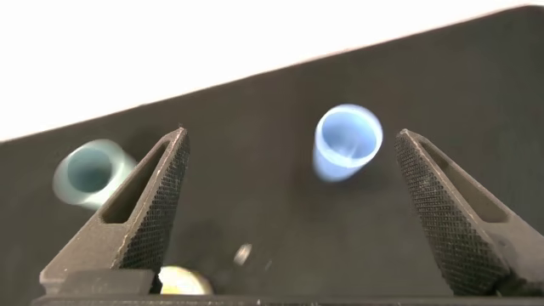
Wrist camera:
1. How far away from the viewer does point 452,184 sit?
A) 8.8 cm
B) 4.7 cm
A
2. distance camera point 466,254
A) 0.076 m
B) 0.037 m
A
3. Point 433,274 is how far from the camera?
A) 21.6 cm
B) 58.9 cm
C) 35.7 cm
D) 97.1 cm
C
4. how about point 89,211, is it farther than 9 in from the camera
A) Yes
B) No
A
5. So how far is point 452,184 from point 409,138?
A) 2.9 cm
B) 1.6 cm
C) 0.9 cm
A
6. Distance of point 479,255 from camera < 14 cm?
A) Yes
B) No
A
